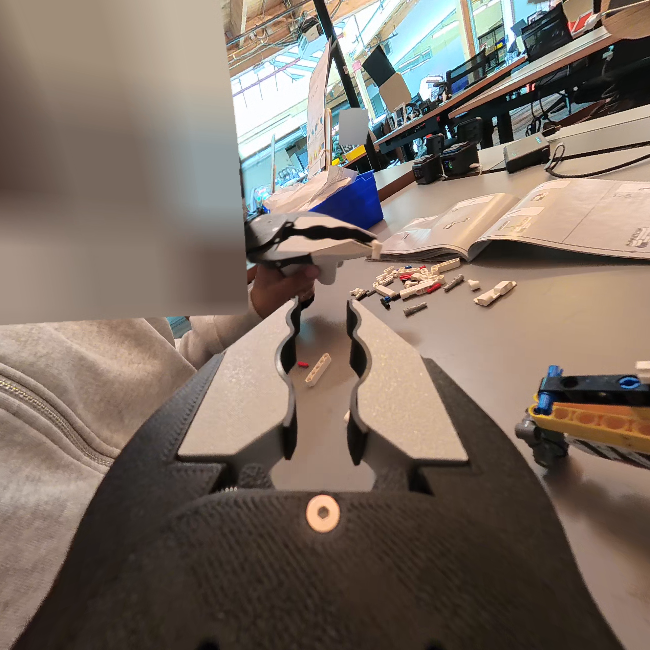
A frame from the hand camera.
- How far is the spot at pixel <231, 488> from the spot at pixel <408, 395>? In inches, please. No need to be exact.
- 2 inches
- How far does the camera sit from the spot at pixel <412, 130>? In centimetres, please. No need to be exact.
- 244 centimetres
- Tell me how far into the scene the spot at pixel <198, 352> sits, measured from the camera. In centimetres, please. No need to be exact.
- 37 centimetres
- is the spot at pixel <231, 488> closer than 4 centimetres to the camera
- No
